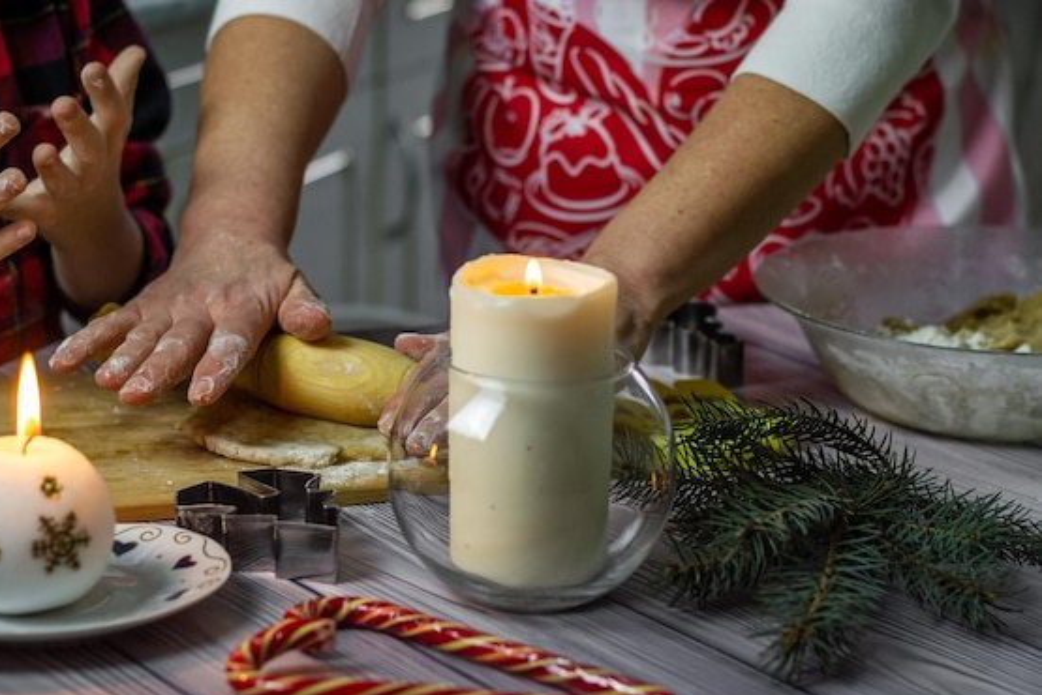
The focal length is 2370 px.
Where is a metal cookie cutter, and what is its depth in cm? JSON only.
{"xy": [269, 521], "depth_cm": 103.3}
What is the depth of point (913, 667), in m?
0.98
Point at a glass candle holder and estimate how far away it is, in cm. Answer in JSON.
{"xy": [532, 483], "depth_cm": 97.0}
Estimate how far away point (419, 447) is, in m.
1.01
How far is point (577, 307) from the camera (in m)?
0.95
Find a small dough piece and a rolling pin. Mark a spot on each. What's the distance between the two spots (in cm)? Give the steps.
Small dough piece: pixel (280, 436), depth ≈ 119.2 cm
Rolling pin: pixel (321, 374), depth ≈ 120.5 cm
Gap across the image ≈ 3.7 cm
Depth gap = 120.5 − 119.2 = 1.3 cm
Total distance = √(gap across the image² + depth gap²) = √(3.7² + 1.3²) = 3.9 cm
